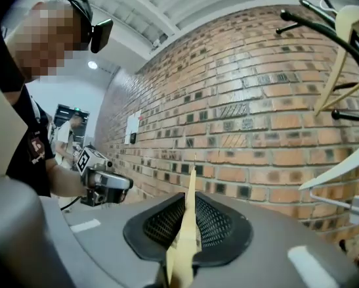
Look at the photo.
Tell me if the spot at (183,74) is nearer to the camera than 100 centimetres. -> Yes
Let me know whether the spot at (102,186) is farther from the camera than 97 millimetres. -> Yes
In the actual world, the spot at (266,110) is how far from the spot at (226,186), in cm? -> 31.8
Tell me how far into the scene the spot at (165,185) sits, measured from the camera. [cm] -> 53.6
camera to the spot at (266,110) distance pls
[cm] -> 26.6
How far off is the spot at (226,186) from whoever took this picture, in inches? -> 12.9
